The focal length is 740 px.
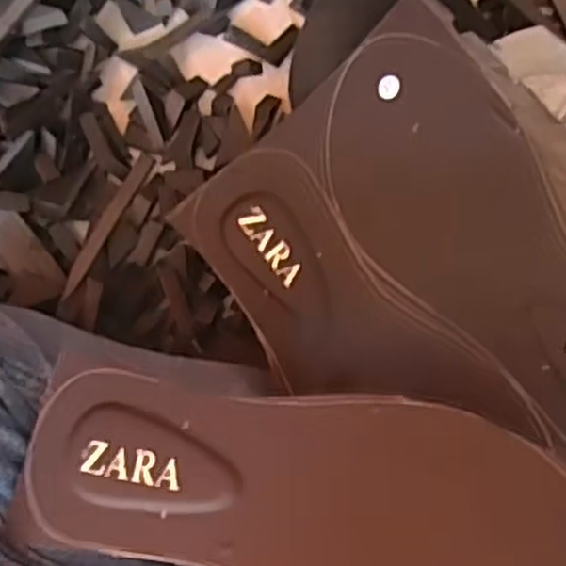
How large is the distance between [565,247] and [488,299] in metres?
0.044

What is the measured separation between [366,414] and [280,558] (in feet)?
0.206

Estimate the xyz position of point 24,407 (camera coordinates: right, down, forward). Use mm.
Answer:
(-114, 56, 339)

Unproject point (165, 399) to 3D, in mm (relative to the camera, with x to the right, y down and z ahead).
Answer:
(-48, 48, 306)

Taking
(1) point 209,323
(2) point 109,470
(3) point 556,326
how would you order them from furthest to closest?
(1) point 209,323
(3) point 556,326
(2) point 109,470

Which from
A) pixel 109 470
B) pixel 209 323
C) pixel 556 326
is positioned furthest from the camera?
pixel 209 323

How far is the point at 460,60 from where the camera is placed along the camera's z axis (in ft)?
1.212

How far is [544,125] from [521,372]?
121mm

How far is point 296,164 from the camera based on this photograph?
1.299ft

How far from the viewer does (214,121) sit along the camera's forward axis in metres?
0.455

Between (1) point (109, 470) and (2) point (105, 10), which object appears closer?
(1) point (109, 470)

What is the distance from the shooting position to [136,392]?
313 mm

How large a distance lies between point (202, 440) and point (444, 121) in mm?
198

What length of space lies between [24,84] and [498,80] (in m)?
0.263

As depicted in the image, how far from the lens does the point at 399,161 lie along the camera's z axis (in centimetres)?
38.0

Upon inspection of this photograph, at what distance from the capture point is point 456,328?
36.2 centimetres

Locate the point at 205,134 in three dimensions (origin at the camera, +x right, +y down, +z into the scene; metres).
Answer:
(-0.045, -0.087, 0.453)

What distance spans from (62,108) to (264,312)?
170mm

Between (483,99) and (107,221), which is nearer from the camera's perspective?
(483,99)

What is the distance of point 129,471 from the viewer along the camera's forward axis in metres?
0.302

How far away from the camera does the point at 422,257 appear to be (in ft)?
1.221

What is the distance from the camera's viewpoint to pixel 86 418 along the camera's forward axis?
316 mm

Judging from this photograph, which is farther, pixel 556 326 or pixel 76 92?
pixel 76 92
